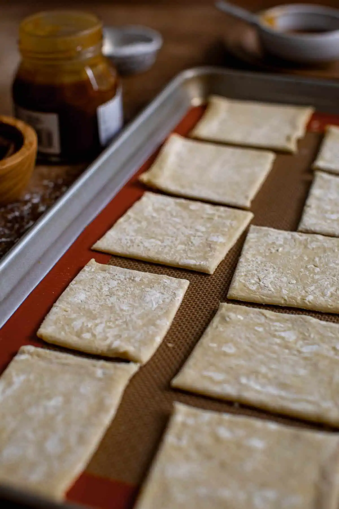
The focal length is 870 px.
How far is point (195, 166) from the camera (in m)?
0.64
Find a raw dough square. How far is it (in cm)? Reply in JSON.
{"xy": [176, 232], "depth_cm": 56.9}
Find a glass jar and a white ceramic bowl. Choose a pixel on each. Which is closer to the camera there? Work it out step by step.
Glass jar: pixel (67, 86), depth ≈ 60.5 cm
White ceramic bowl: pixel (131, 47), depth ≈ 76.5 cm
Depths: 60.5 < 76.5
Closer: glass jar
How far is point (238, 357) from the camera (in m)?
0.48
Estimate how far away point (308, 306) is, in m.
0.52
